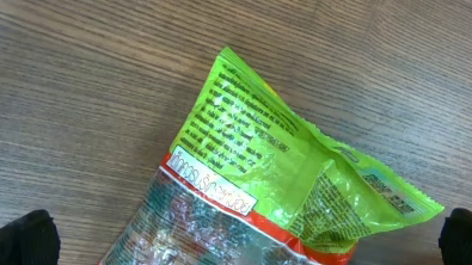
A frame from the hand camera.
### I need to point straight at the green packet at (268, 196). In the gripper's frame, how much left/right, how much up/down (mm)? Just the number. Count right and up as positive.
[9, -57]

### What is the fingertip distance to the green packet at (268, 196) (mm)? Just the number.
97

